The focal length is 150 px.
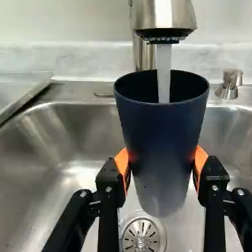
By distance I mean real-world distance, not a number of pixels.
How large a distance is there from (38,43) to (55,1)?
115mm

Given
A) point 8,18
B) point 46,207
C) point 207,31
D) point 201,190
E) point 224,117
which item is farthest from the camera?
point 8,18

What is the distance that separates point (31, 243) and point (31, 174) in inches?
5.47

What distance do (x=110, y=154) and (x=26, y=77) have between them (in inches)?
12.47

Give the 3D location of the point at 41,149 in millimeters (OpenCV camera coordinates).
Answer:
(-192, 56, 408)

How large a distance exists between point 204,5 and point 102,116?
35.0 cm

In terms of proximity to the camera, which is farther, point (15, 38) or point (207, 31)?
point (15, 38)

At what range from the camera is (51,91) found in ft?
1.42

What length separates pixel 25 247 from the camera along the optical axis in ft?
1.14

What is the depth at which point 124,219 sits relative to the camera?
374 millimetres

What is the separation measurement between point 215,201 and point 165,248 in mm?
294

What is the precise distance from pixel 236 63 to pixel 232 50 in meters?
0.04

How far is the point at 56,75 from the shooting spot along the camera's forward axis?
491mm

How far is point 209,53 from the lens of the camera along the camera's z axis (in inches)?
13.83

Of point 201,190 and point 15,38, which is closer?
point 201,190

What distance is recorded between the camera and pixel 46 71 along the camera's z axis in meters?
0.49

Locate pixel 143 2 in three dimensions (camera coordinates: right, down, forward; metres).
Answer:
(0.013, -0.092, 0.112)

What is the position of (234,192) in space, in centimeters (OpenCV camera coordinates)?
(8.6, 5.4, 10.7)

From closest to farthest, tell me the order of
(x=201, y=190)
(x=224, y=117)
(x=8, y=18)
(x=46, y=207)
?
(x=201, y=190), (x=224, y=117), (x=46, y=207), (x=8, y=18)

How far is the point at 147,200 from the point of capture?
15.1 centimetres

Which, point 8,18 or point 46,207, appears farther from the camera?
point 8,18

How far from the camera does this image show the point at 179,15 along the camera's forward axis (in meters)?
0.10

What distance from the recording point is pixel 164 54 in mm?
118
